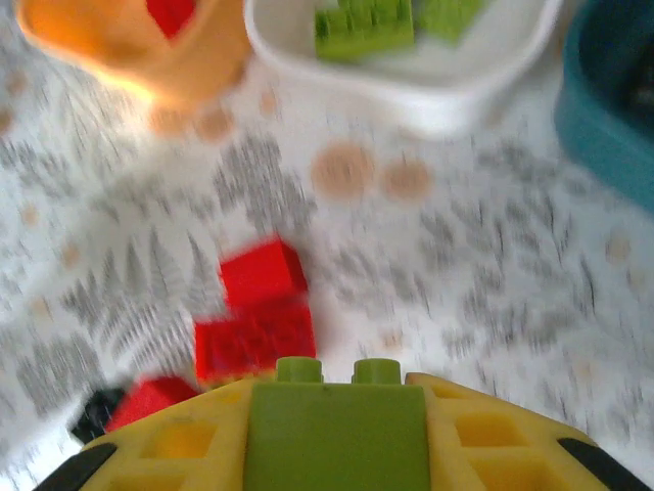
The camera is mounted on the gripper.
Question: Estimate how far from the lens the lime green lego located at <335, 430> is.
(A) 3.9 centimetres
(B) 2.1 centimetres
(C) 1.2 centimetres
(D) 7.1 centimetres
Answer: (D) 7.1 centimetres

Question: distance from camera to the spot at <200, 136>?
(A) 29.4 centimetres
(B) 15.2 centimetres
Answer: (A) 29.4 centimetres

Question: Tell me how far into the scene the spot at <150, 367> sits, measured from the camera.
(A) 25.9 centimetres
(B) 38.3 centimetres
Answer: (A) 25.9 centimetres

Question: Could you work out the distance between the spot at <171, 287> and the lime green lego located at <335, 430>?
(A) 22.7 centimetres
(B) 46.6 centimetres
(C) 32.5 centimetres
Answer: (A) 22.7 centimetres

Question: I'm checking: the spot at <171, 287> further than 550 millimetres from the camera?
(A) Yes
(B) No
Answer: (B) No

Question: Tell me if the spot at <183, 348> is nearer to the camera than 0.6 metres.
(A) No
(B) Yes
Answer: (B) Yes

